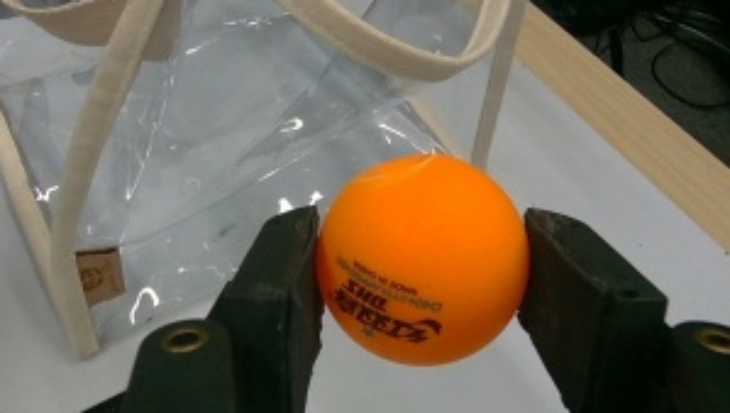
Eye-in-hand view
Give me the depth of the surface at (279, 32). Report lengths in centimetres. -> about 41.1 centimetres
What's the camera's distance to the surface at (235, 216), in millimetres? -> about 310 millimetres
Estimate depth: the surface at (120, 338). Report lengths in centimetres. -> about 26.1 centimetres
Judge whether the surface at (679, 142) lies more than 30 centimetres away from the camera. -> yes
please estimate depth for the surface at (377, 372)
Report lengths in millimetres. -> about 265 millimetres
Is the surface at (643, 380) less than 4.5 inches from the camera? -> yes
